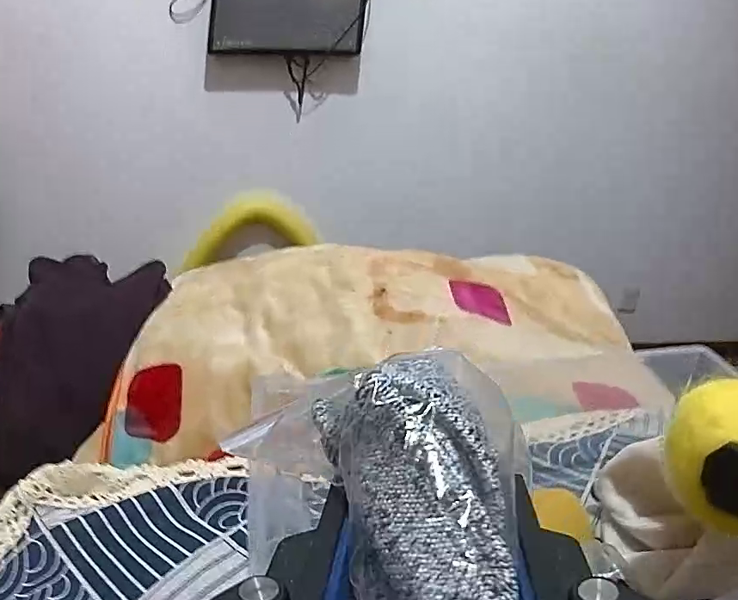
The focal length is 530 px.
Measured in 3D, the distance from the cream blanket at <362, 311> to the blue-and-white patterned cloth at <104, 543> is 47.5 cm.
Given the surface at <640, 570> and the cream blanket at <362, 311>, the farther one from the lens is the cream blanket at <362, 311>.
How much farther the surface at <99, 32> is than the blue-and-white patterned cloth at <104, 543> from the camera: 95.0 cm.
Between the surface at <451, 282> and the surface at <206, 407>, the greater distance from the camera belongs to the surface at <451, 282>.
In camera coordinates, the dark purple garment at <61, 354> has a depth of 57.2 cm.
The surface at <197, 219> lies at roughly 143.0 cm from the camera.
